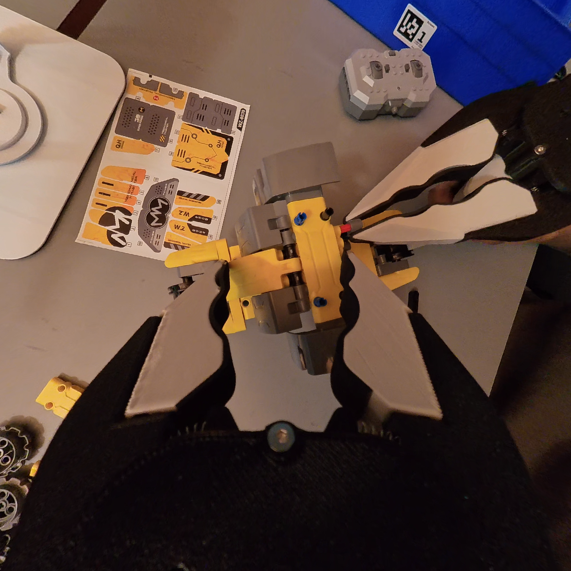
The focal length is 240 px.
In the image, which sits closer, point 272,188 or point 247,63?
point 272,188

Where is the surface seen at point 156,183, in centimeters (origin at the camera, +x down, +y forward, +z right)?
(-10.5, 24.6, -13.3)

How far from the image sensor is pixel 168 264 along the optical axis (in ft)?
0.561

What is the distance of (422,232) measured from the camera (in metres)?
0.149

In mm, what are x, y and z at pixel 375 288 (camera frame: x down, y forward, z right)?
(2, 107, 40)

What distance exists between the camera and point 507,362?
295 millimetres

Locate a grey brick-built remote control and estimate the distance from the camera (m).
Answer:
[386,83], 0.258 m

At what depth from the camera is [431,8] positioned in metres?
0.250

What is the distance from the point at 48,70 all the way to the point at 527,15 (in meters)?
0.454

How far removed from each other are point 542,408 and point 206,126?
1.531ft

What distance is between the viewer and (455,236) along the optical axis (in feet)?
0.476

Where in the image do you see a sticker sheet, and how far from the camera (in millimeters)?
(164, 173), 248 millimeters

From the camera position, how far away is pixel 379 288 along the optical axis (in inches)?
4.21

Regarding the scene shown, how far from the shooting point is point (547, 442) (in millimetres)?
242

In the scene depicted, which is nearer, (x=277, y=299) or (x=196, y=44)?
(x=277, y=299)

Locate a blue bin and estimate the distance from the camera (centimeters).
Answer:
(478,37), 24.9 centimeters

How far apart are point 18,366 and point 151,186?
0.666 feet

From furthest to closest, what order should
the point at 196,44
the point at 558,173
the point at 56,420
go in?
the point at 196,44 → the point at 56,420 → the point at 558,173

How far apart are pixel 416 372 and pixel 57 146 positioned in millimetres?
344

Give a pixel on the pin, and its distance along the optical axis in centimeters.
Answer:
(350,227), 15.8 centimeters

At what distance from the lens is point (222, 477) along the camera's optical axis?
4.6 cm
